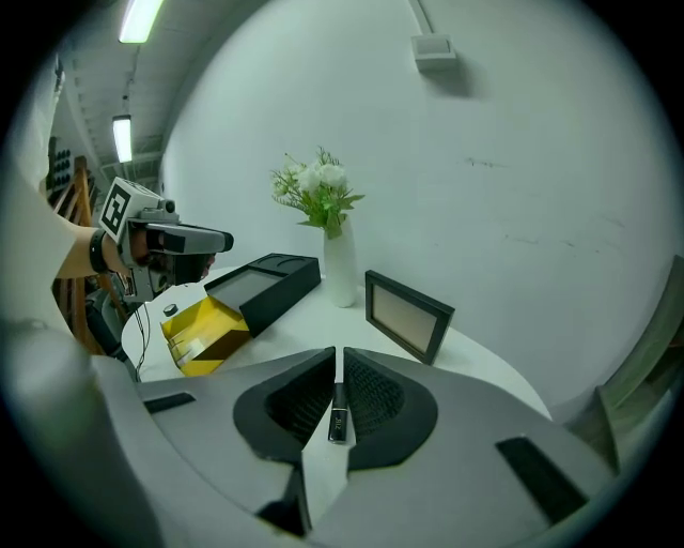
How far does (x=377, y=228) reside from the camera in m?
0.396

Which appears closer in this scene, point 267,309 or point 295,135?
point 267,309

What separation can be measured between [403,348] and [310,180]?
30.4 centimetres

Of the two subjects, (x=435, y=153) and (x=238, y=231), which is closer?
(x=435, y=153)

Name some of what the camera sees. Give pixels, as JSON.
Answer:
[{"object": "lipstick", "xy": [337, 415]}]

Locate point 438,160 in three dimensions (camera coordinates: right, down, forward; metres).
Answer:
(0.205, -0.232, 0.268)

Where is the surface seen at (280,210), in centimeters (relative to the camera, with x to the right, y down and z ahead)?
(-21.5, -21.7, 53.8)

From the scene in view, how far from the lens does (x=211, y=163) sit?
674 mm

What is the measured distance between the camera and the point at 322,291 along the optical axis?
441 mm

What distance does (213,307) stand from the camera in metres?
0.365

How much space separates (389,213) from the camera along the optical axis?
1.203 ft

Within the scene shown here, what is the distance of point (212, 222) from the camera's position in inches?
34.57

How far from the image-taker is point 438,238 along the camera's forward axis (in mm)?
331

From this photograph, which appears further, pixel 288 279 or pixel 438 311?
pixel 288 279

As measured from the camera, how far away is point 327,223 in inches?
10.91

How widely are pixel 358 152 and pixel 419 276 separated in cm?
34.4

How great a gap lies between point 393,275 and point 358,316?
157 mm

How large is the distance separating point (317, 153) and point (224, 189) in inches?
24.22
